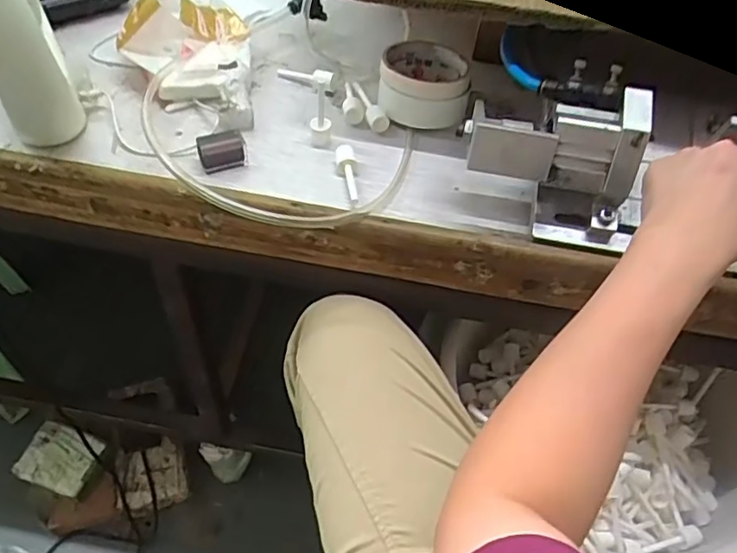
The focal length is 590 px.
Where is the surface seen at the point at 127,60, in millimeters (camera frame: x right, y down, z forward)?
(-242, -216, 597)

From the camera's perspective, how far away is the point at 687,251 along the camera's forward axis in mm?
336

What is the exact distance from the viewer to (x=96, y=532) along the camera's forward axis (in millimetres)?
998

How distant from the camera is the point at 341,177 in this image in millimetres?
536

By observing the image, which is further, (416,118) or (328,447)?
(416,118)

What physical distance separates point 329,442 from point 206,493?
0.68 metres

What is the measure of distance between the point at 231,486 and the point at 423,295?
2.218ft

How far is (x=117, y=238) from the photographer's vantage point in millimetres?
555

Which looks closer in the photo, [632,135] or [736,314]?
[632,135]

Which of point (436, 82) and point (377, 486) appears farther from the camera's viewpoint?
point (436, 82)

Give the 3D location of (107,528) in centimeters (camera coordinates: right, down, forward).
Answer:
(-43.8, 42.3, 99.7)

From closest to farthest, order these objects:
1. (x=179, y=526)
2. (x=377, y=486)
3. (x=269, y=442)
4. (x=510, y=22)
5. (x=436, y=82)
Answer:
(x=377, y=486) → (x=510, y=22) → (x=436, y=82) → (x=269, y=442) → (x=179, y=526)

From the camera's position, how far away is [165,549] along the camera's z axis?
1.01 metres

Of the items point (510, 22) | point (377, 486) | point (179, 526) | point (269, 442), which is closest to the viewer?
point (377, 486)

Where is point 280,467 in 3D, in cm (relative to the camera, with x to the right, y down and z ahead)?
(-15.4, 33.3, 103.9)

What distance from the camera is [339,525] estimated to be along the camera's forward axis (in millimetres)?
440

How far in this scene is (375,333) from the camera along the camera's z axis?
1.660 ft

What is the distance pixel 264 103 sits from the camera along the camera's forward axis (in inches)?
23.49

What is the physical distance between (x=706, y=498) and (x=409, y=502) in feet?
1.30

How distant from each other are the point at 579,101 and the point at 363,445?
30.4 cm

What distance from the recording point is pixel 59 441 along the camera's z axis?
1011 mm

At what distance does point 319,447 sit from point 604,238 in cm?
28.0
